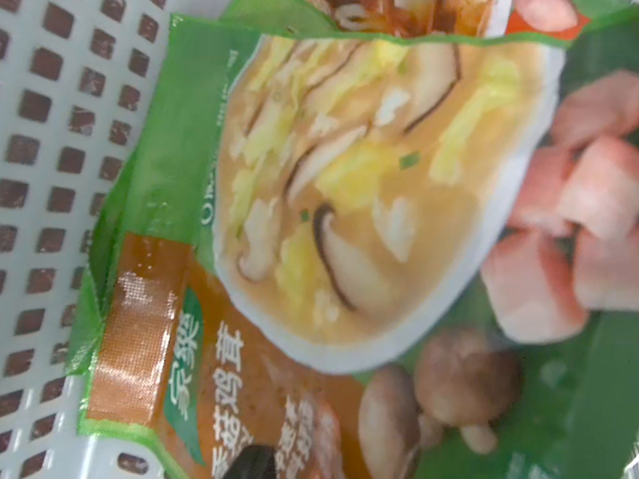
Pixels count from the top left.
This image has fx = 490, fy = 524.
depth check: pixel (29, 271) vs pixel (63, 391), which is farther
Pixel (63, 391)
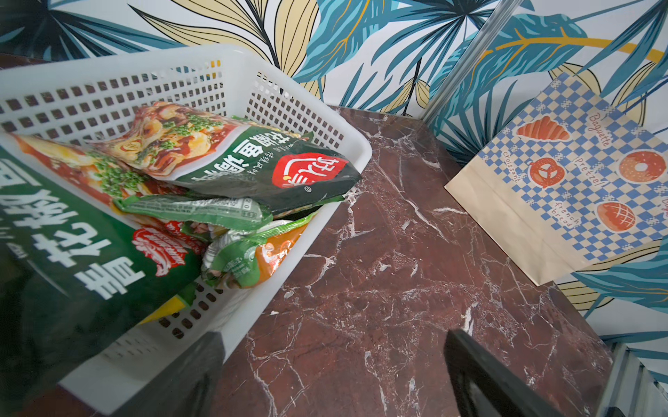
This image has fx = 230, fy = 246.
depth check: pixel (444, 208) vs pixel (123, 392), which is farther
Pixel (444, 208)
